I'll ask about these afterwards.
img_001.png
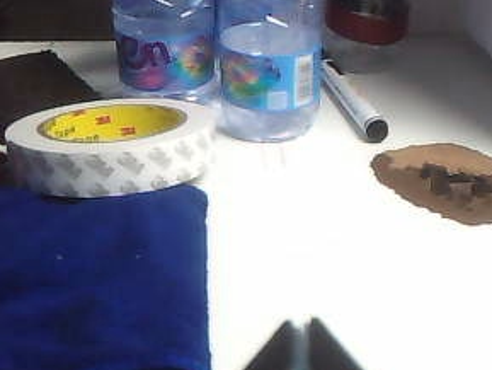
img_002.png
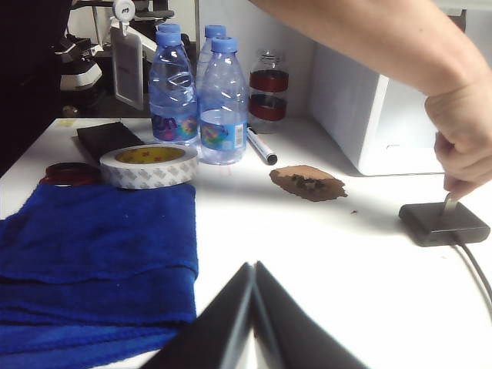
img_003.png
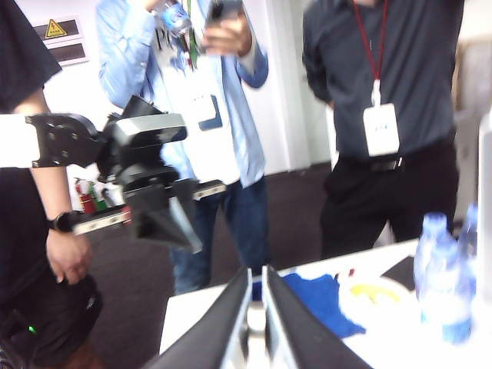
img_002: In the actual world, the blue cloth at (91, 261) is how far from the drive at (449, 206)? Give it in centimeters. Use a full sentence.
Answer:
In the real scene, the blue cloth at (91, 261) and the drive at (449, 206) are separated by 34.4 centimetres, point to point.
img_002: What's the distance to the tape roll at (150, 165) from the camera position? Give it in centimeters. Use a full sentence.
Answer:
The tape roll at (150, 165) lies at roughly 38.8 centimetres from the camera.
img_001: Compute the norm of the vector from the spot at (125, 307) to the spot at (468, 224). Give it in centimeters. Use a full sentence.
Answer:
The spot at (125, 307) and the spot at (468, 224) sit about 19.1 centimetres from each other.
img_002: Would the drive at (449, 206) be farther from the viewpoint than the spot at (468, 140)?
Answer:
Yes.
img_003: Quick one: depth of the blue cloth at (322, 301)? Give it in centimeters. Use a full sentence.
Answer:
Along the camera's viewing axis, the blue cloth at (322, 301) is 61.9 centimetres out.
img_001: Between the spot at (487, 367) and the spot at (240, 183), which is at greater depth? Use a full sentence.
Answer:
Given the spot at (487, 367) and the spot at (240, 183), the farther one from the lens is the spot at (240, 183).
